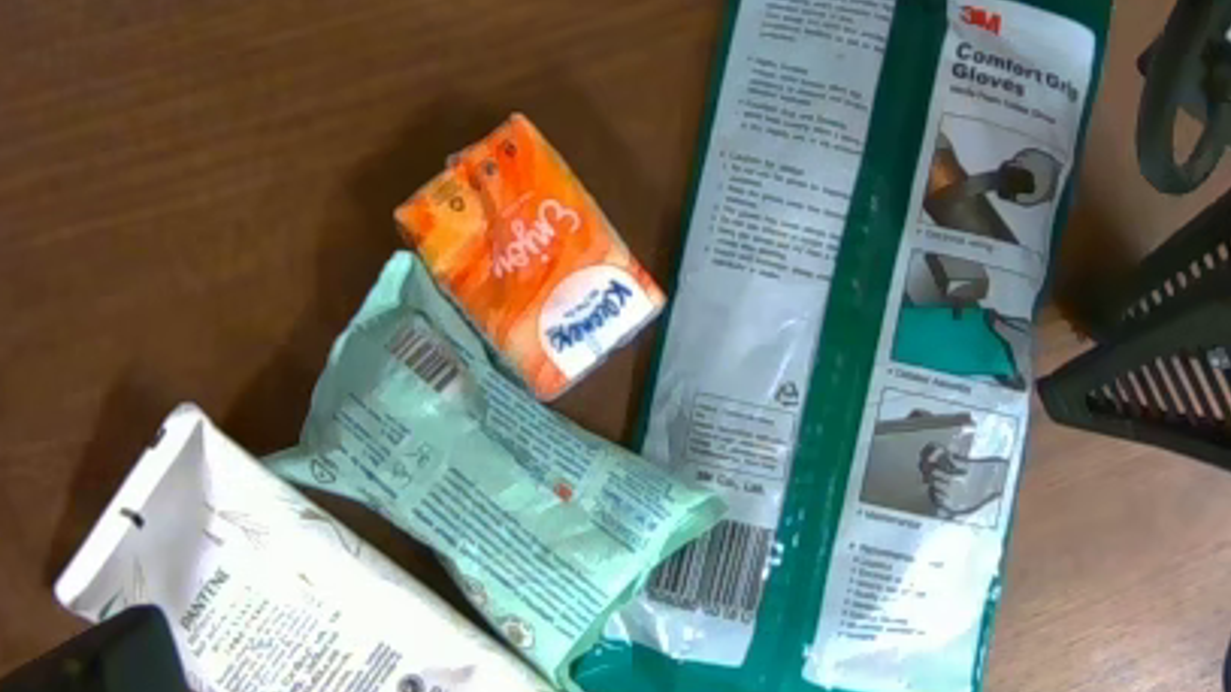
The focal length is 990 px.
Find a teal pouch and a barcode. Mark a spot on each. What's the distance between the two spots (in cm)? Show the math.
Teal pouch: at (917, 1), depth ≈ 33.7 cm
Barcode: at (703, 581), depth ≈ 31.7 cm
Offset in the image plane ≈ 20.7 cm
Depth offset = 33.7 - 31.7 = 2.0 cm
Total distance = sqrt(offset in the image plane^2 + depth offset^2) = sqrt(20.7^2 + 2.0^2) = 20.8 cm
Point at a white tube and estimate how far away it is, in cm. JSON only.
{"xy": [334, 657], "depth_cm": 28.3}
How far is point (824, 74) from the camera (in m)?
0.332
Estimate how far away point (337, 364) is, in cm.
29.7
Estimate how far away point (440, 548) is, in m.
0.277
